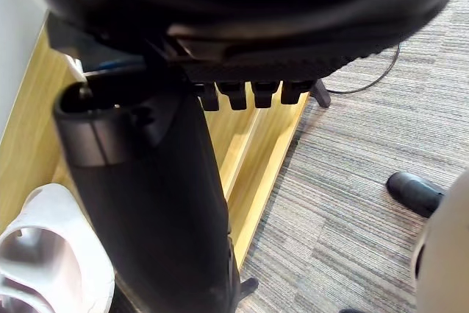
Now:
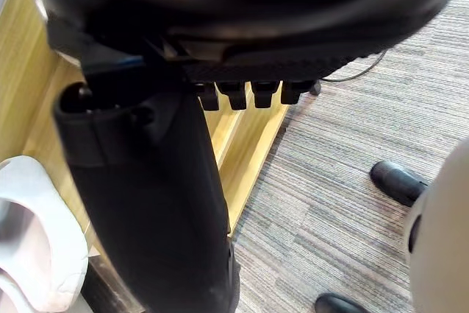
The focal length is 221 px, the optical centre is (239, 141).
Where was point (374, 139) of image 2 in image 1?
[389, 150]
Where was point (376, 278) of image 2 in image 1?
[399, 294]
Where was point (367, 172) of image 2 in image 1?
[383, 184]
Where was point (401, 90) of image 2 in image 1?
[413, 99]
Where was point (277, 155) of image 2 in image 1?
[290, 168]
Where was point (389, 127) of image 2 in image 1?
[403, 137]
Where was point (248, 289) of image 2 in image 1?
[266, 304]
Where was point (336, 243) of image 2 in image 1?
[355, 257]
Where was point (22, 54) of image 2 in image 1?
[50, 91]
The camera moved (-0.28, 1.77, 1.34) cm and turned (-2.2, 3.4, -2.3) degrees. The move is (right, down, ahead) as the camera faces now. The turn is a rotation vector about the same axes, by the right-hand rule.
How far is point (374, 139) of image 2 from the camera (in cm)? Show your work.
Match in image 1: (389, 150)
Lens distortion: small
Corrected for the turn = (389, 150) rotated by (2.2, -3.4, 2.3) degrees = (370, 147)
Shift in y = 147 − 139 = 8 px, too small to triangulate
Depth by eye ≈ 52.1 cm
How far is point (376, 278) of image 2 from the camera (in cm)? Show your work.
Match in image 1: (399, 294)
Lens distortion: small
Corrected for the turn = (399, 294) rotated by (2.2, -3.4, 2.3) degrees = (371, 282)
Shift in x = 371 − 376 = -5 px, too small to triangulate
Depth by eye ≈ 47.2 cm
